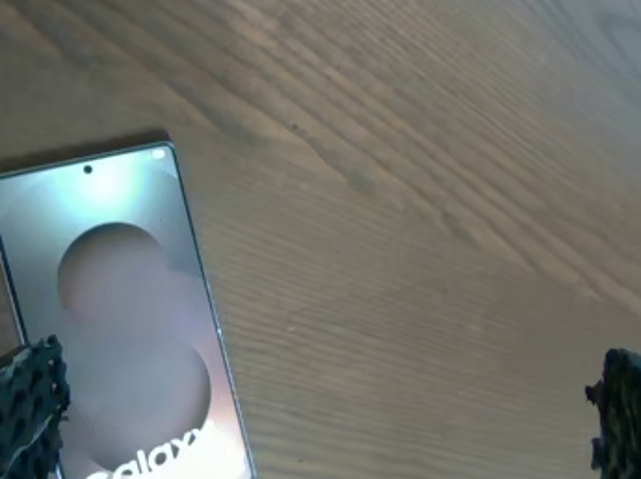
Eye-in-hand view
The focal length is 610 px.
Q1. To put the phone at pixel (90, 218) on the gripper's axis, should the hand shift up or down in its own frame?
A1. To aim directly at the phone at pixel (90, 218), the end effector must shift, in its own frame, down.

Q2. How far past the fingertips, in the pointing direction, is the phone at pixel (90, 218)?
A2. Moving straight along its axis, the tool tip reaches the level of the phone at pixel (90, 218) after 5.5 inches.

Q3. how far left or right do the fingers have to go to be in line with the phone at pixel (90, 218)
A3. For the fingers to line up with the phone at pixel (90, 218), the hand should shift 4.1 inches to the left.

